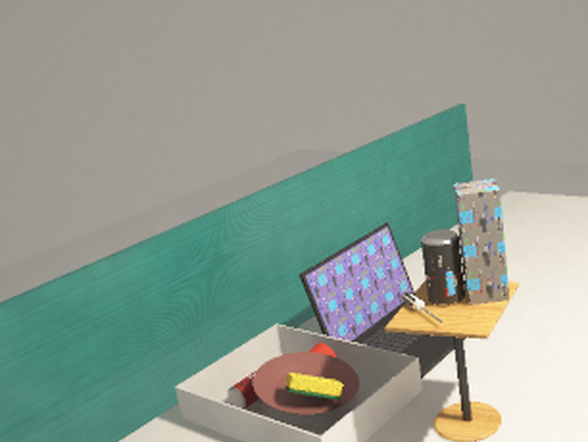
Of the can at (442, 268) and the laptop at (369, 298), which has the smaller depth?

The can.

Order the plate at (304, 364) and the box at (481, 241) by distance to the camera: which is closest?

The box.

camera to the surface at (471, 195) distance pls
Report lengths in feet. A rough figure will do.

~4 ft.

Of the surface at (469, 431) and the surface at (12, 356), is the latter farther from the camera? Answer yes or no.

Yes.

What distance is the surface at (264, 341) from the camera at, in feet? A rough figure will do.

~6 ft.

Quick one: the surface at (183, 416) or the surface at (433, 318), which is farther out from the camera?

The surface at (183, 416).

